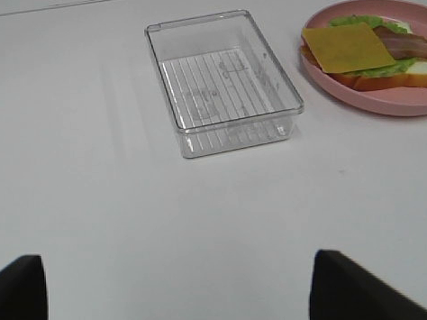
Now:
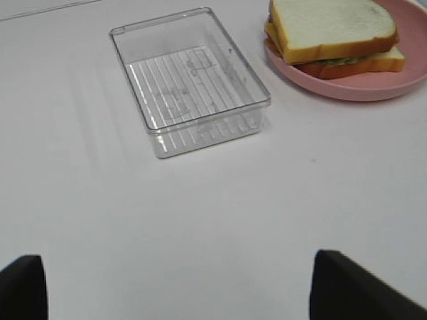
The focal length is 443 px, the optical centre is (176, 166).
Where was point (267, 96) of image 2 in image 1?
[299, 104]
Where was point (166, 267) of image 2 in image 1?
[185, 266]
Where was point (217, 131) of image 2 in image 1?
[246, 135]
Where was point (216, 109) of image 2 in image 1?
[246, 113]
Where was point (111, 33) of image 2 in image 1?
[147, 30]
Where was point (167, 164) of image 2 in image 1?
[192, 164]
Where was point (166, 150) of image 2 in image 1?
[193, 150]
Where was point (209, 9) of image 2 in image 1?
[246, 12]
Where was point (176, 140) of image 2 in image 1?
[203, 141]
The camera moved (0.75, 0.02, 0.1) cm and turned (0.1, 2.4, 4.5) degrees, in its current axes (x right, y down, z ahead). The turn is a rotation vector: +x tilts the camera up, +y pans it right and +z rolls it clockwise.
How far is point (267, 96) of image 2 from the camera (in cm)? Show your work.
Same point in image 1: (299, 104)
Lens distortion: small
Without the rotation = (299, 104) rotated by (-0.1, -2.4, -4.5) degrees = (274, 97)
Disparity in x = 274 − 267 = 7 px, too small to triangulate
Depth by eye ≈ 45.6 cm
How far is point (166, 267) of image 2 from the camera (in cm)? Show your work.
Same point in image 1: (185, 266)
Lens distortion: small
Without the rotation = (185, 266) rotated by (-0.1, -2.4, -4.5) degrees = (174, 266)
Disparity in x = 174 − 166 = 8 px, too small to triangulate
Depth by eye ≈ 39.0 cm
